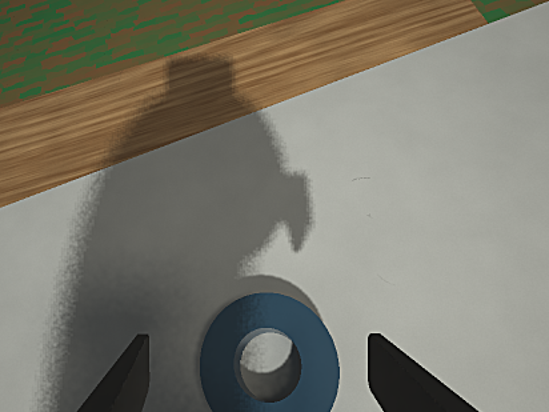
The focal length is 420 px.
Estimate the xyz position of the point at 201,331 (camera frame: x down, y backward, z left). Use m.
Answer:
(0.068, -0.234, 0.041)

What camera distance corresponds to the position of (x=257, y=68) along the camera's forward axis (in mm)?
303

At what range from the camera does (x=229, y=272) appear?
245 mm

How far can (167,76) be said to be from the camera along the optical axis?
309 mm

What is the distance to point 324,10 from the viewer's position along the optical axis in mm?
318

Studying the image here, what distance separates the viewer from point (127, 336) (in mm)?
236

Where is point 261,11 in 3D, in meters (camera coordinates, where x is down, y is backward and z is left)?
(-0.567, -1.187, 0.039)

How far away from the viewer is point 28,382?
231 millimetres

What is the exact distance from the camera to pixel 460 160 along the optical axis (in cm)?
25.8

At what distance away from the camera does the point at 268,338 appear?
23.0 centimetres

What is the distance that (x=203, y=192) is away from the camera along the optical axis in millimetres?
266

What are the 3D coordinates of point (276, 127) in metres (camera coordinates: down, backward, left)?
(-0.053, -0.279, 0.000)
